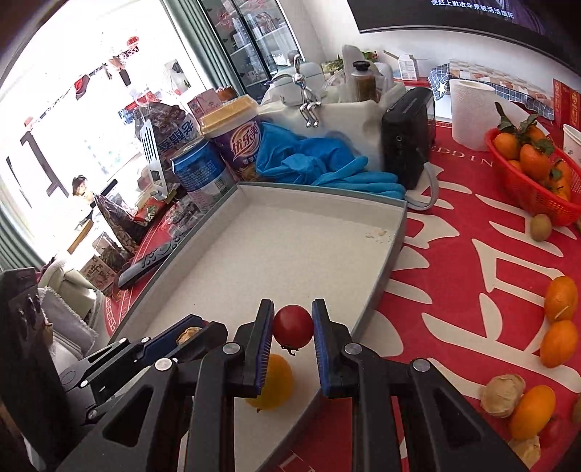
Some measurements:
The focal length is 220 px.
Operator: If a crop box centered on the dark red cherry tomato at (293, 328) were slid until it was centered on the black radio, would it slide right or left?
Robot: right
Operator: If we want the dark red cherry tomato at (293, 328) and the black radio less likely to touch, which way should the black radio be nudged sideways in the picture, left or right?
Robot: right
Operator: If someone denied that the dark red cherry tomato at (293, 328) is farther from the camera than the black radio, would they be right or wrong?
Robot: right
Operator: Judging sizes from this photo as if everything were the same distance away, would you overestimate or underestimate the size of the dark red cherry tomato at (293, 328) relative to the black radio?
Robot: overestimate
